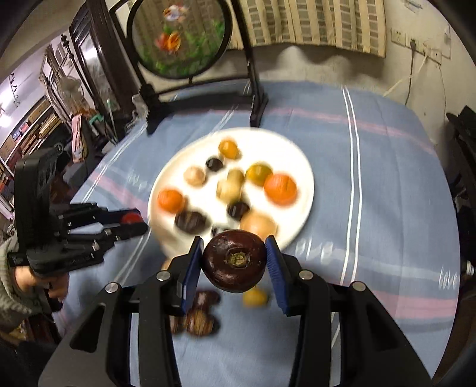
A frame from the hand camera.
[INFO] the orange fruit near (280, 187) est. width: 43 millimetres
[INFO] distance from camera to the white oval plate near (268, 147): 312 millimetres
